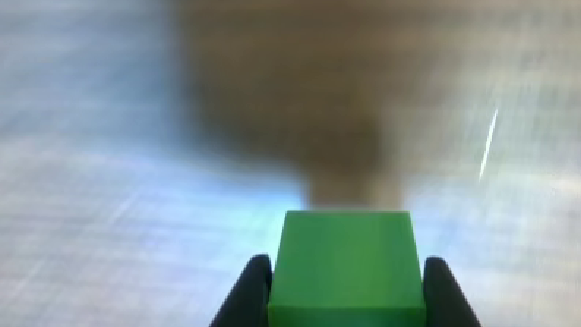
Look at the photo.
**How far away does the spot at 246,153 sit from the point where this was shot (cm)? Tell me briefly.**
About 11.3 centimeters from the camera.

**whether the spot at 240,233 is farther from the viewer than the spot at 299,233**
Yes

**Depth ordering question: the spot at 145,223 in front of the spot at 549,104 relative to the camera?**
No

**Need the farther of the spot at 309,267 and the spot at 91,192 from the camera. Tell me briefly.**
The spot at 91,192 sits farther back.

**Let me check the distance from the spot at 91,192 to the spot at 145,223. Answer in cm. Tell me briefly.**
About 1.5 centimeters.

**What's the length of the vector from the spot at 309,267 to the spot at 549,104 (cm)? Tell me briefly.**
~6.3 centimeters

